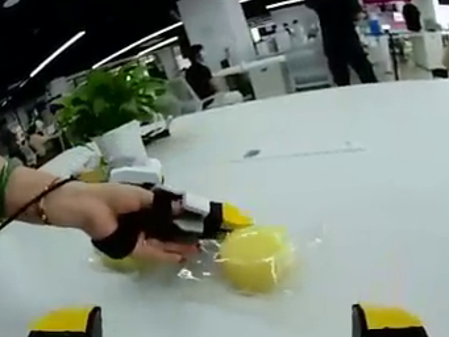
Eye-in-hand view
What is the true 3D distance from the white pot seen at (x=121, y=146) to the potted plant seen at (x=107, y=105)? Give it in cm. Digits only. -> 14.4
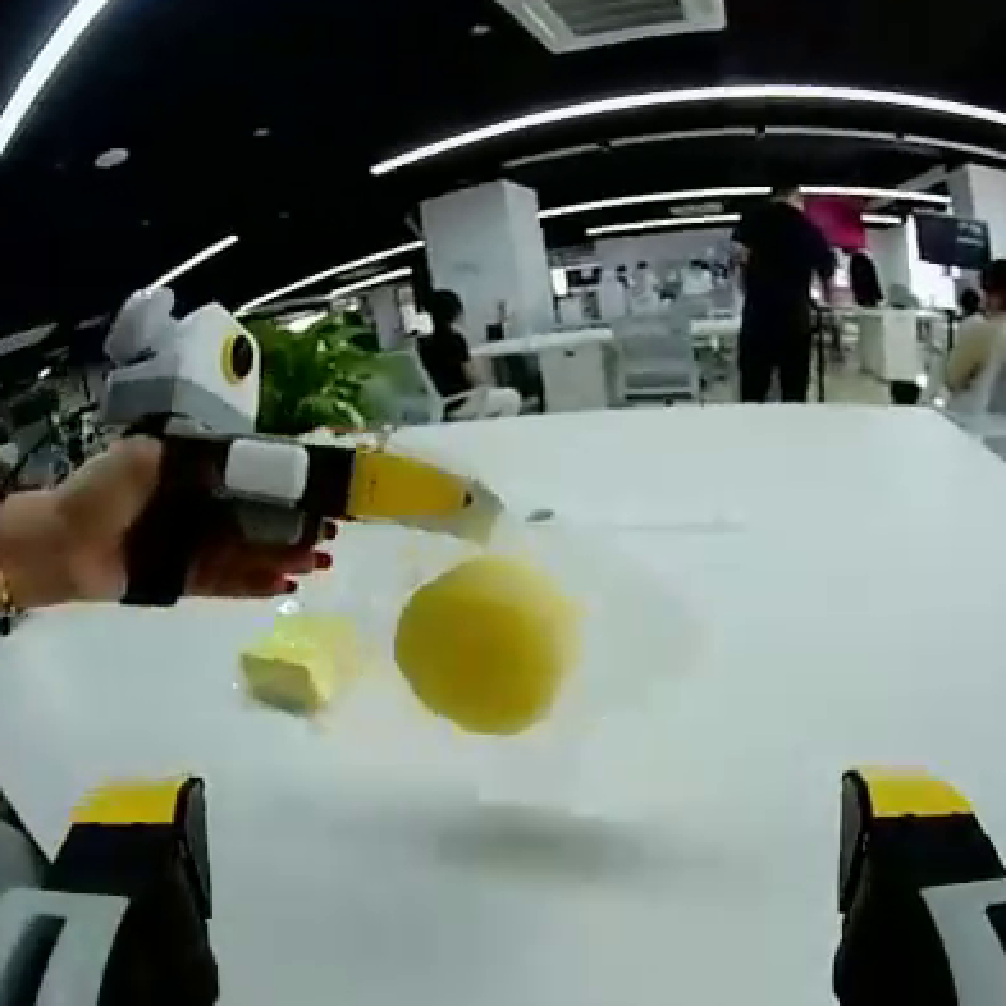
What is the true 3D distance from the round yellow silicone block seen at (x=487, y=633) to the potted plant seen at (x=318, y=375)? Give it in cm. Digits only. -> 72.0
